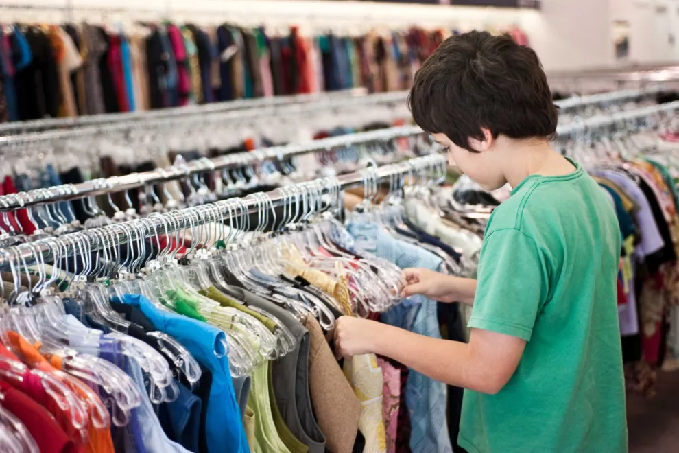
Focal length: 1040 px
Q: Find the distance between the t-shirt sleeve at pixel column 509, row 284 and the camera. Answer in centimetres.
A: 147.9 centimetres
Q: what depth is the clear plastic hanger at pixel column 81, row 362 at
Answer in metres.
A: 1.448 metres
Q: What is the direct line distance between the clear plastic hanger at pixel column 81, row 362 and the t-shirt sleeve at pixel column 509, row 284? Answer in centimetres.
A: 61.3 centimetres
